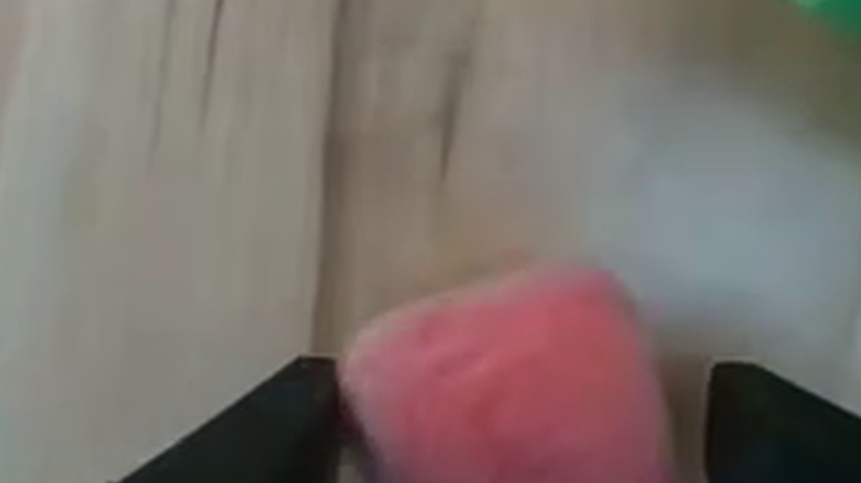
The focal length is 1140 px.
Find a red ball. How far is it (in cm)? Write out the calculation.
Pixel: (502, 390)
Edges: (370, 482), (663, 398)
Size in pixels = √((663 - 370)² + (482 - 398)²) = 305 px
Real size ≈ 2.8 cm
Distance from the camera = focal length × real size / size in pixels = 1140 × 2.8 / 305 = 10.5 cm
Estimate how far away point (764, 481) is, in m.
0.091
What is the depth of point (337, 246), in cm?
11.4
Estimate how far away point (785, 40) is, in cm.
11.6
